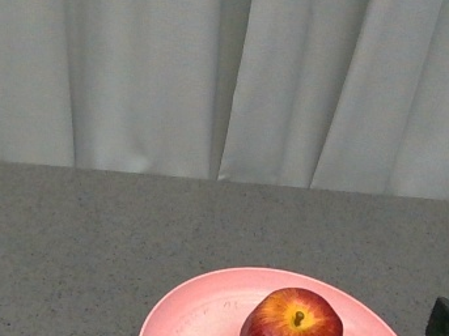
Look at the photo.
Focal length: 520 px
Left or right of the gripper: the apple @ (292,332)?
right
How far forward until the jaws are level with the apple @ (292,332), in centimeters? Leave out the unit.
21.5
